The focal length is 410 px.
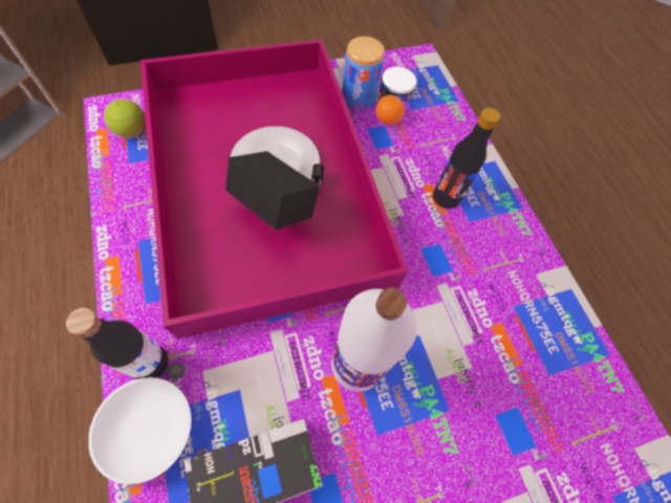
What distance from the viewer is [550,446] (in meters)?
0.652

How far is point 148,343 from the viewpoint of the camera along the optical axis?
1.933 ft

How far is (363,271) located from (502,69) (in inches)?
74.90

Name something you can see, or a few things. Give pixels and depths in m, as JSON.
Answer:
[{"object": "jar", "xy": [362, 71], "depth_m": 0.856}, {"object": "bottle", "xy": [466, 161], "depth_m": 0.718}, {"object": "box", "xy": [271, 189], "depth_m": 0.681}]

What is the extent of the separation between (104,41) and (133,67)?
15.5 centimetres

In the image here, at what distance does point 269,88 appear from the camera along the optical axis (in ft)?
3.155

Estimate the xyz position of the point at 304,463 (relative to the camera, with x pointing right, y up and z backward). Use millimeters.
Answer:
(-44, -302, -582)

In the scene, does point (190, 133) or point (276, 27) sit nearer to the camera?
point (190, 133)

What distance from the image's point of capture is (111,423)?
61.5cm

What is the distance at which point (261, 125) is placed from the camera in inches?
35.81

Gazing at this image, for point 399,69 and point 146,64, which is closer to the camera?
point 146,64

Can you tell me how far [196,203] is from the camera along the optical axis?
80.8cm

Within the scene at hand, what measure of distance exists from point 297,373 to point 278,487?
168 mm

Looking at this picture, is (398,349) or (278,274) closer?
(398,349)

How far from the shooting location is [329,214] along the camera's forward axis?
817 mm

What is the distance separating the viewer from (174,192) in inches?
32.15

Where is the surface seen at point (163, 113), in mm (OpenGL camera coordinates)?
(-381, 305, -906)

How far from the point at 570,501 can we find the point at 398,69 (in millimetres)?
907
